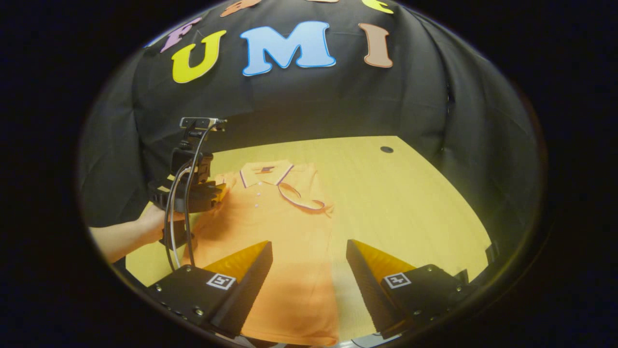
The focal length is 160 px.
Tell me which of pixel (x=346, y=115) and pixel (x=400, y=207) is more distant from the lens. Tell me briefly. My answer is pixel (x=346, y=115).
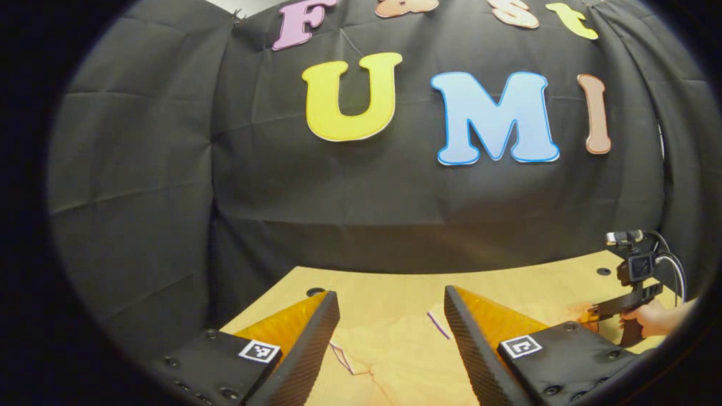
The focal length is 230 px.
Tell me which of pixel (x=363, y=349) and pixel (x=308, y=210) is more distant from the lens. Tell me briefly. My answer is pixel (x=308, y=210).
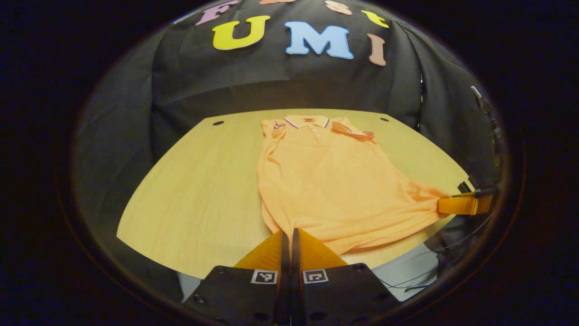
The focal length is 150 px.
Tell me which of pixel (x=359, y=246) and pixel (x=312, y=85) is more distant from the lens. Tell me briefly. My answer is pixel (x=312, y=85).
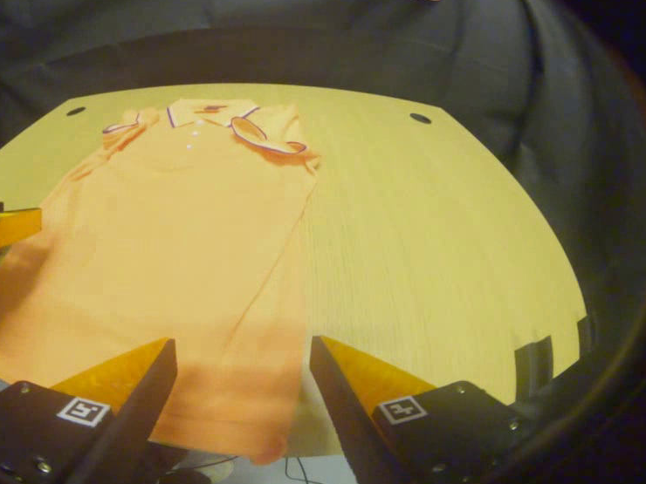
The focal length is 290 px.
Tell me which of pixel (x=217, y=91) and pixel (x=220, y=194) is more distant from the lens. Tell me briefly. My answer is pixel (x=217, y=91).
